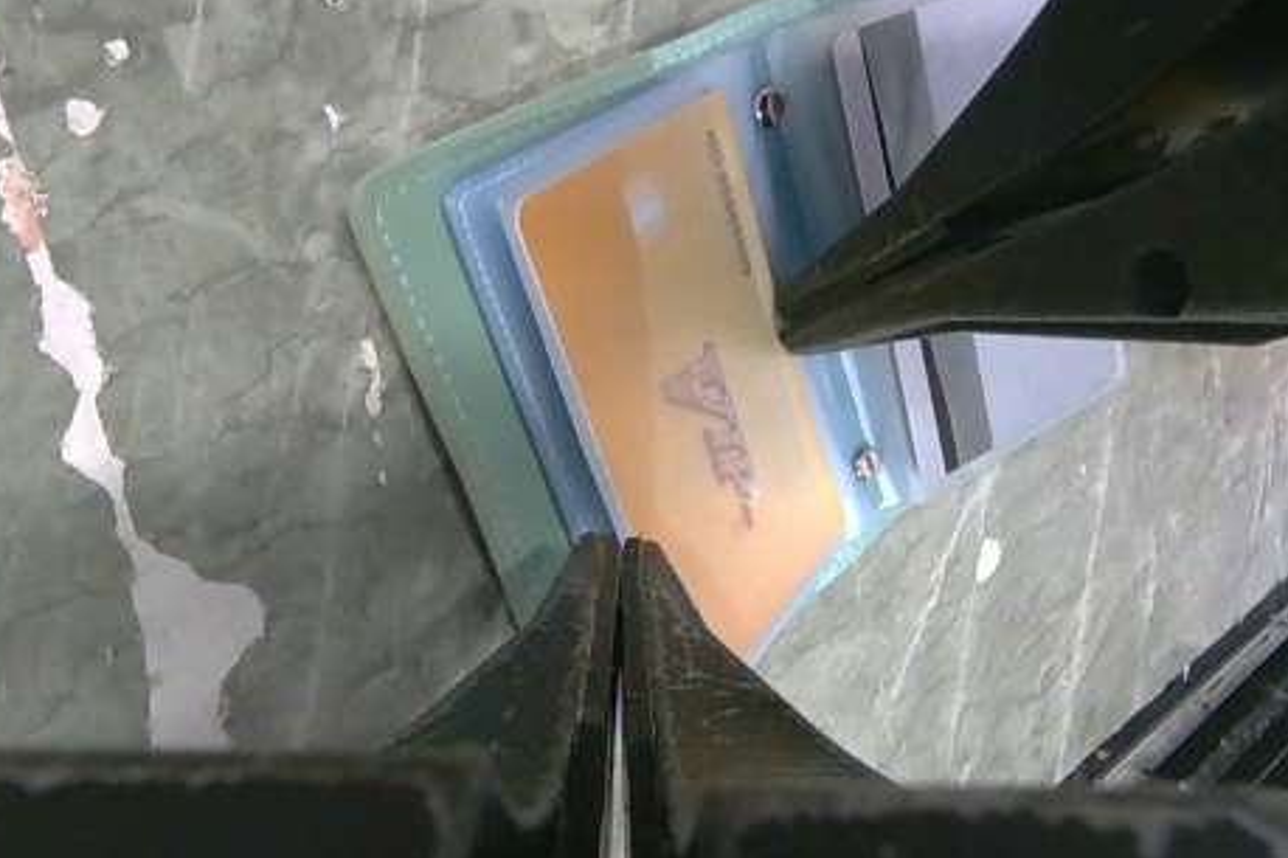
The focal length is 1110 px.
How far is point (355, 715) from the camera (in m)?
0.16
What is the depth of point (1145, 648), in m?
0.31
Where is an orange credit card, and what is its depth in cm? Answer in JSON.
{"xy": [645, 257], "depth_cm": 16.8}
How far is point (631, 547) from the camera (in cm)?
14.4
